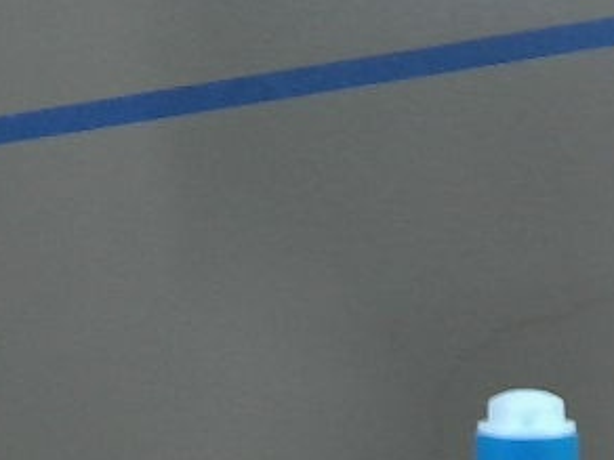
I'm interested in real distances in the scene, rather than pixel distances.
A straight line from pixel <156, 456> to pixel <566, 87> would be 18.7 cm long.
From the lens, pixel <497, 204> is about 32.5 cm away.
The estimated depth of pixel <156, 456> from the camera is 33.9 cm.
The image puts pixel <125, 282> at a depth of 34.7 cm.
